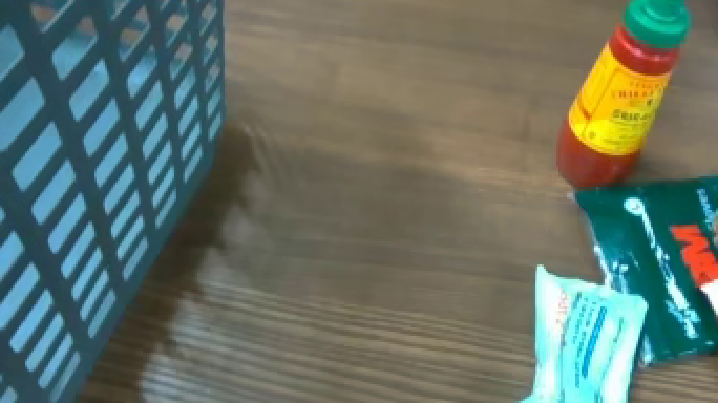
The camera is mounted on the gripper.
[request] Is pixel (559, 196) less than 260 mm away from where the picture was taken? True or false?
[reply] False
[request] Determine whether pixel (341, 152) is positioned at a distance of less than 1200 mm from the camera. True or false?
[reply] True
[request] please estimate depth for pixel (530, 347)
[reply] In this image, the depth of pixel (530, 347) is roughly 429 mm.
[request] distance from camera to pixel (643, 317)?
[reply] The range from the camera to pixel (643, 317) is 416 mm.
[request] For this image, determine the depth of pixel (700, 273).
[reply] Measured from the camera, pixel (700, 273) is 445 mm away.
[request] What's the as-the-crow-flies distance from pixel (360, 234) to pixel (496, 265)?
[reply] Pixel (360, 234) and pixel (496, 265) are 97 mm apart.
